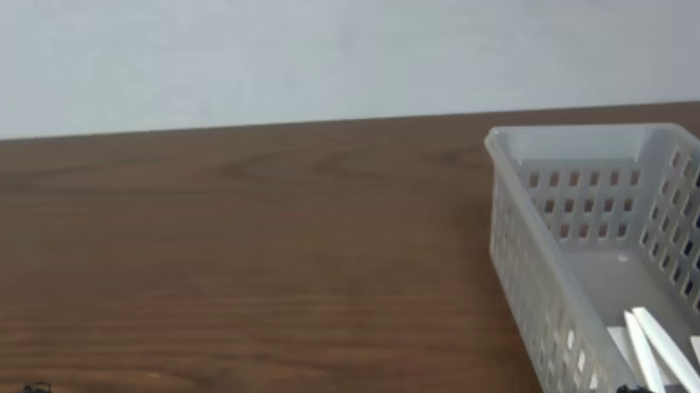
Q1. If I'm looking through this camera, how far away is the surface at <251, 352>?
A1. Around 0.334m.

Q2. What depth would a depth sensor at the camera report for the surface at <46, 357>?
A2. I'd say 0.329m.

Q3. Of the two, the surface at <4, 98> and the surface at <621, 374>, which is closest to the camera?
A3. The surface at <621, 374>, by the look of it.

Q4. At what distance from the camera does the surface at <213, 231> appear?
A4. 0.443m from the camera.

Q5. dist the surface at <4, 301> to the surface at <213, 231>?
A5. Somewhere around 0.148m.

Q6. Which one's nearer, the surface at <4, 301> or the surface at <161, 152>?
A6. The surface at <4, 301>, it seems.

